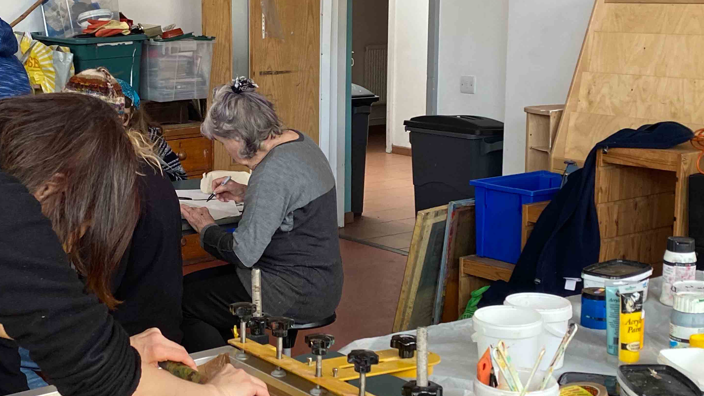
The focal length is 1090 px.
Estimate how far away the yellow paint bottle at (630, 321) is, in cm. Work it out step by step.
Endpoints: (631, 289), (631, 363)
Physical size ≈ 14.8 cm
Size in the image = 363 − 289 = 74 px
Distance = focal length × physical size / size in the image = 1090 × 14.8 / 74 = 218.0 cm
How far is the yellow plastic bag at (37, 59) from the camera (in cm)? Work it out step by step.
Endpoints: (26, 34), (39, 91)
Physical size ≈ 29.5 cm
Size in the image = √((39 − 26)² + (91 − 34)²) = 58 px
Distance = focal length × physical size / size in the image = 1090 × 29.5 / 58 = 554.4 cm
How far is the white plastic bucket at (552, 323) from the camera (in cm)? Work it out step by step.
Endpoints: (541, 292), (541, 370)
Physical size ≈ 13.7 cm
Size in the image = 370 − 292 = 78 px
Distance = focal length × physical size / size in the image = 1090 × 13.7 / 78 = 191.4 cm
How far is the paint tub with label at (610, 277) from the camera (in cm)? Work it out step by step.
Endpoints: (581, 274), (651, 274)
Physical size ≈ 15.0 cm
Size in the image = 651 − 581 = 70 px
Distance = focal length × physical size / size in the image = 1090 × 15.0 / 70 = 233.6 cm
